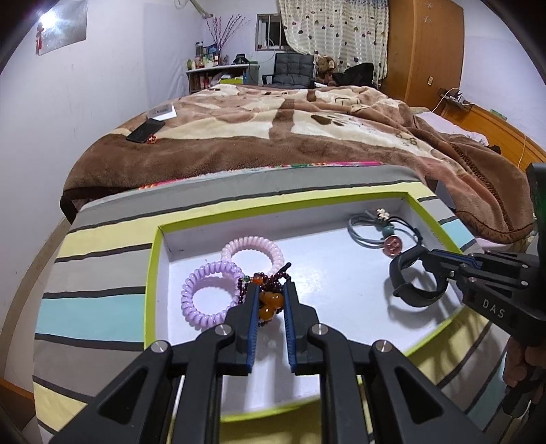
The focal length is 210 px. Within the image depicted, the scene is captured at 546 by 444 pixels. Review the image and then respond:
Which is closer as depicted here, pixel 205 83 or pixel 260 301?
pixel 260 301

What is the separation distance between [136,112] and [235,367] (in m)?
1.949

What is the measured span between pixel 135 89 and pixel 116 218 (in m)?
1.744

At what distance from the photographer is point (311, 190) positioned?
260 mm

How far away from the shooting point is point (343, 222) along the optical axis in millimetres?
216

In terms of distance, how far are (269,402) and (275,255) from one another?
0.388 feet

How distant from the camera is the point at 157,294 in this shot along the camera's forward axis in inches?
5.27

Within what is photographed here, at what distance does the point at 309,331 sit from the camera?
0.072 metres

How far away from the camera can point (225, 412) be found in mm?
95

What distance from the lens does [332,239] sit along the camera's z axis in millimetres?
202

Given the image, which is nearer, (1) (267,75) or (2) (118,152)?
(2) (118,152)

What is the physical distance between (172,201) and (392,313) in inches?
10.49

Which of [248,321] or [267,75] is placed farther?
[267,75]

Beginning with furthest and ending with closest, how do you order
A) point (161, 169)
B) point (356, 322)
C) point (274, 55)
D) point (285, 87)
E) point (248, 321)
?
point (274, 55) > point (285, 87) > point (161, 169) > point (356, 322) > point (248, 321)

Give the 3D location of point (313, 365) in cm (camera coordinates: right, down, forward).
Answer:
(1.5, 4.5, 6.1)

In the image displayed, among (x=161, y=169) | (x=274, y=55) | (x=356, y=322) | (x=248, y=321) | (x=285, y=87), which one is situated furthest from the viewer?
(x=274, y=55)

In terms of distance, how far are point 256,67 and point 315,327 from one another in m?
2.637

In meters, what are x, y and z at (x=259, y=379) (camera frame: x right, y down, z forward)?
(-0.007, 0.094, 0.114)

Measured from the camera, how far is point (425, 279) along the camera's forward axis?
0.168 m

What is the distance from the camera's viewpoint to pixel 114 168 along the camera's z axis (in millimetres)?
438

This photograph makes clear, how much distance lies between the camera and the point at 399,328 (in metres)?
0.135

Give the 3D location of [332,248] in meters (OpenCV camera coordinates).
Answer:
(0.060, 0.013, 0.194)

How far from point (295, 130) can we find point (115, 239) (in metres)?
0.596
